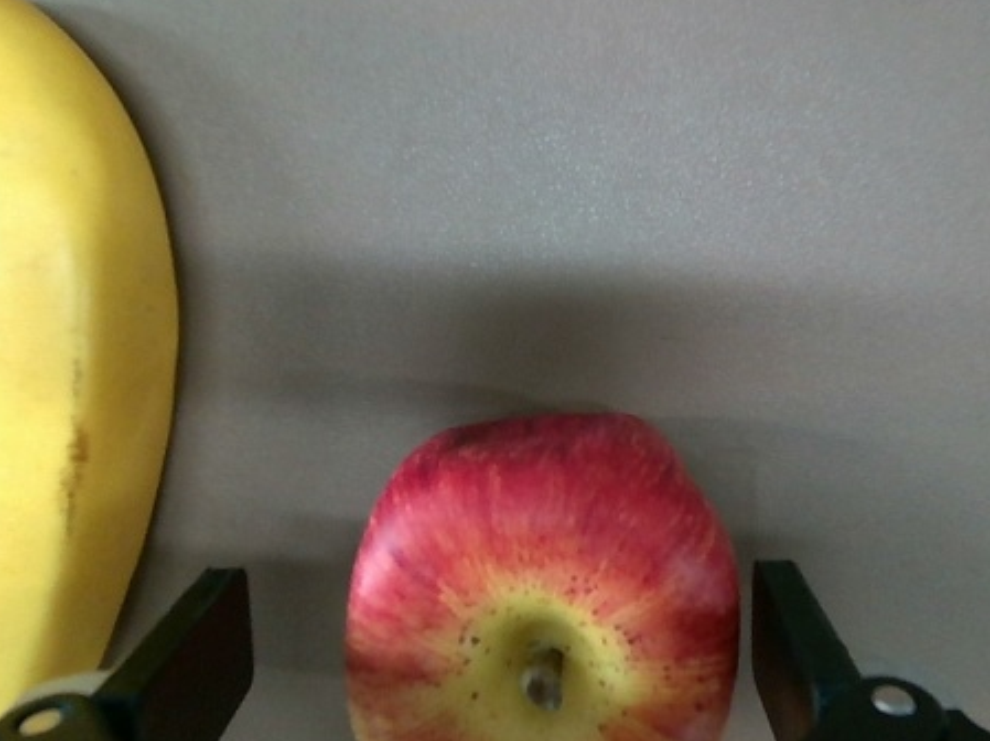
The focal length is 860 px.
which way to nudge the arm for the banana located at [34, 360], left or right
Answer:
left
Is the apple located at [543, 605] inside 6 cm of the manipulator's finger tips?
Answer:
yes
